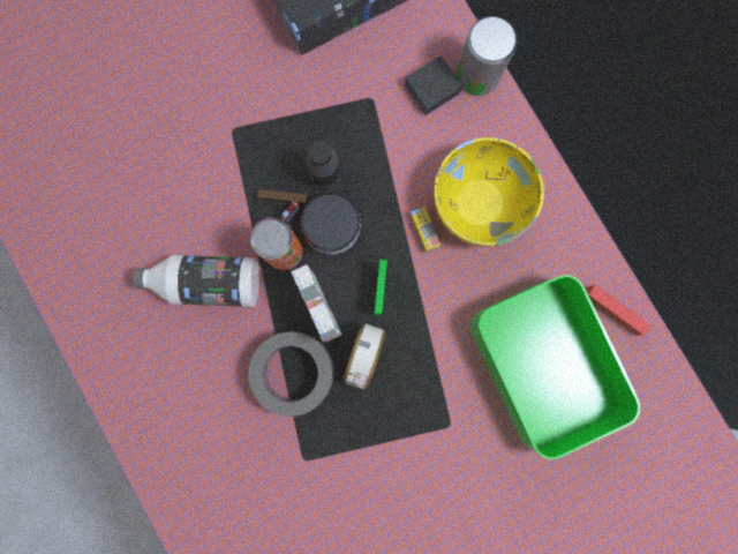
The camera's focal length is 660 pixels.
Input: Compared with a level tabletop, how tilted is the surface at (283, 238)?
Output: Roughly 3 degrees
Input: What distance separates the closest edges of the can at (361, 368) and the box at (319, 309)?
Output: Roughly 0.02 metres
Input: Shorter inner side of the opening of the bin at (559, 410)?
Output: Roughly 0.15 metres
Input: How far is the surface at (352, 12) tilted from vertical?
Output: Roughly 0 degrees
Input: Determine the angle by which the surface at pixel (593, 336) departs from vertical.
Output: Roughly 1 degree
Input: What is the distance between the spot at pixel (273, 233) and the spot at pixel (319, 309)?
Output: Roughly 0.11 metres
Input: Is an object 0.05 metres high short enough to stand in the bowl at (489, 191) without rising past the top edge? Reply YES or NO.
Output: YES
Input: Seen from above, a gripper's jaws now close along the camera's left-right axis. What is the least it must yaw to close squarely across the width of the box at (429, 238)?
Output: Roughly 23 degrees
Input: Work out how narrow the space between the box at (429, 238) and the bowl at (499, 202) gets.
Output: Roughly 0.02 metres
